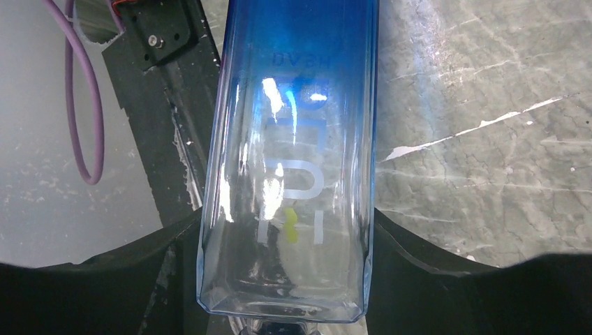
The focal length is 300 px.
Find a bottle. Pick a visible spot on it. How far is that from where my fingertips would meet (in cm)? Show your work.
Where the fingertips would meet: pixel (289, 204), depth ≈ 14.9 cm
Bottle: pixel (284, 252), depth ≈ 10.0 cm
Forward = object depth - fingertip depth = 10.0 - 14.9 = -4.9 cm
Right of the fingertips ≈ 0.0 cm
Down from the fingertips ≈ 1.0 cm
Total distance = √(forward² + right² + down²) = √((-4.9)² + 0.0² + 1.0²) = 5.0 cm
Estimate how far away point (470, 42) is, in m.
0.197
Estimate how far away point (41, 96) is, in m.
0.359
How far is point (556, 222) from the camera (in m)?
0.186
